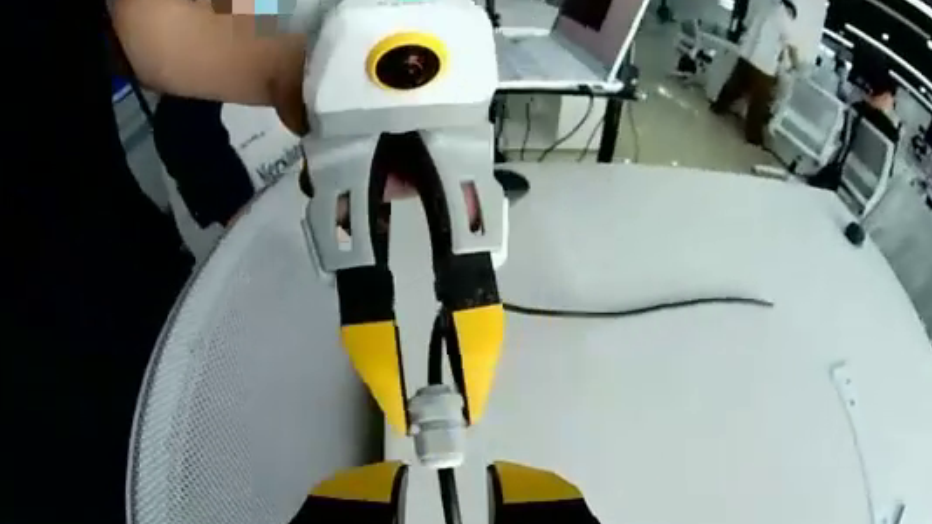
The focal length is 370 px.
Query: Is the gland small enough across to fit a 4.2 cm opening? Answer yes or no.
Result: Yes
